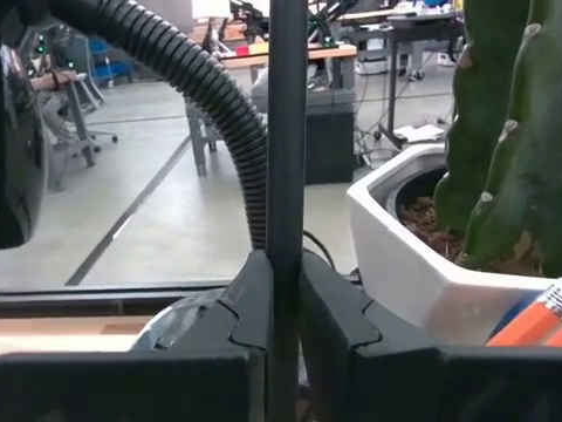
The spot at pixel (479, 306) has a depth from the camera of 127 mm.
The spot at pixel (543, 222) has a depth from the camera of 155 mm.
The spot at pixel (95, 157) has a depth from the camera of 3441 mm.
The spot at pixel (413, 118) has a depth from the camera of 2979 mm.
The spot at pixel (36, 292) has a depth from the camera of 327 mm.
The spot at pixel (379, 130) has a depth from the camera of 2826 mm.
